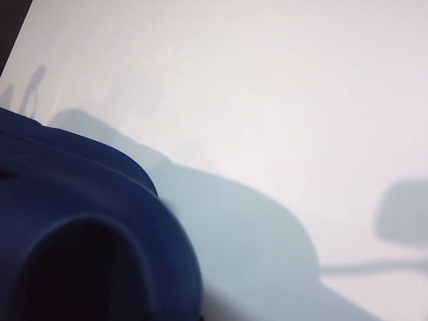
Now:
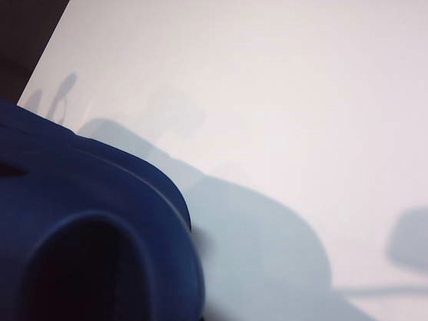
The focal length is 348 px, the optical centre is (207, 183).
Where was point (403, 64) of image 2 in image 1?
[340, 32]
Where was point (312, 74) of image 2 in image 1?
[260, 48]
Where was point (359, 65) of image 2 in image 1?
[301, 36]
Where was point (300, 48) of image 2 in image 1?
[249, 24]
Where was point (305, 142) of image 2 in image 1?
[254, 115]
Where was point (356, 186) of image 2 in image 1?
[298, 153]
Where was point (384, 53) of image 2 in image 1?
[323, 23]
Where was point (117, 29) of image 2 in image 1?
[82, 18]
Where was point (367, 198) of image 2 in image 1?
[307, 163]
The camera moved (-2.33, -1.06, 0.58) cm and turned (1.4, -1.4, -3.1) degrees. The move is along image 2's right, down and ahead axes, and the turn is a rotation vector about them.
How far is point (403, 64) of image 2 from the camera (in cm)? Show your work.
Match in image 1: (340, 32)
Lens distortion: small
Corrected for the turn = (340, 32) rotated by (-1.4, 1.4, 3.1) degrees = (356, 48)
Parallax in x = 356 - 403 = -47 px
Pixels from centre = 356 - 207 = 149 px
Depth = (focal length * move right - pixels from centre * move ahead) / parallax = (348 * (-2.33) - 149 * 0.58) / (-47) = (-810.84 - 86.42) / (-47) = -897.26 / (-47) = 19.1 cm
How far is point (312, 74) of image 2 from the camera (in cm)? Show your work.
Match in image 1: (260, 48)
Lens distortion: small
Corrected for the turn = (260, 48) rotated by (-1.4, 1.4, 3.1) degrees = (275, 60)
Parallax in x = 275 - 312 = -37 px
Pixels from centre = 275 - 207 = 68 px
Depth = (focal length * move right - pixels from centre * move ahead) / parallax = (348 * (-2.33) - 68 * 0.58) / (-37) = (-810.84 - 39.44) / (-37) = -850.28 / (-37) = 23.0 cm
